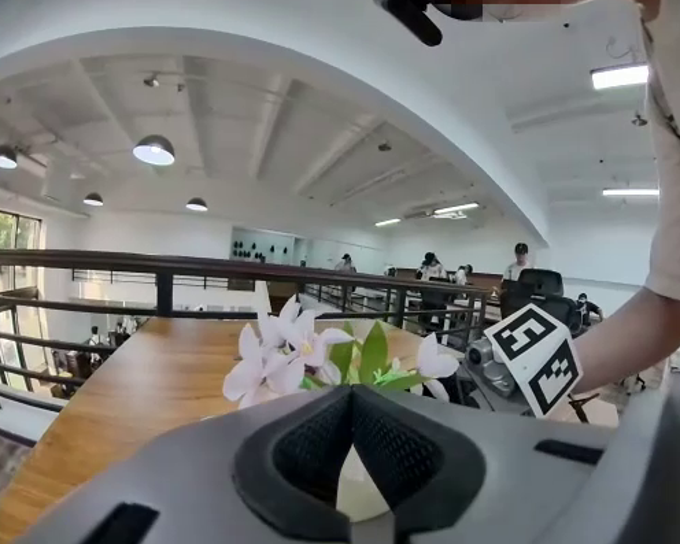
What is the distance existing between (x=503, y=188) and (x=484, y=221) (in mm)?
3336

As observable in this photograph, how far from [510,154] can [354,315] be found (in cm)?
303.4

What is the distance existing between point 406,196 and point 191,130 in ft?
17.710

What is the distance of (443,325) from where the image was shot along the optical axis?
2.433 metres

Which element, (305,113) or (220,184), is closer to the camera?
(305,113)

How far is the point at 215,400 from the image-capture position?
283 millimetres

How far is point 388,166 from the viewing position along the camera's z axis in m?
4.307

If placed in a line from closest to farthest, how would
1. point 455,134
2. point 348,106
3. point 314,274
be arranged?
point 314,274 < point 455,134 < point 348,106

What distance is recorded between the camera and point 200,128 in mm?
3368

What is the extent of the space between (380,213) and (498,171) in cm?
423.4

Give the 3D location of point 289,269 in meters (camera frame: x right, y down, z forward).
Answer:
(-0.230, -0.013, 0.939)

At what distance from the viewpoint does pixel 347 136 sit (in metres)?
3.672

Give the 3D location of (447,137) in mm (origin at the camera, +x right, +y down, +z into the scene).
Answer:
(821, -1063, 1344)

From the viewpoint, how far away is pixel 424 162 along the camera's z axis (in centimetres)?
378.5

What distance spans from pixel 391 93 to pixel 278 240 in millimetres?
5798

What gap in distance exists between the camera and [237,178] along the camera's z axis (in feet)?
18.162

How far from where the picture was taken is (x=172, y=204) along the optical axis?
4.819 metres

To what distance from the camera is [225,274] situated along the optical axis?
79.8 cm

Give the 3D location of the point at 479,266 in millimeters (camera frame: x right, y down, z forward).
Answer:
(3524, -171, 4617)

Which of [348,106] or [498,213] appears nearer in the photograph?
[348,106]

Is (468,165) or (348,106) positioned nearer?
(468,165)

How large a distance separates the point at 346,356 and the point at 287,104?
412.7cm

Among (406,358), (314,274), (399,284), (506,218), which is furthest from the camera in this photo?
(506,218)
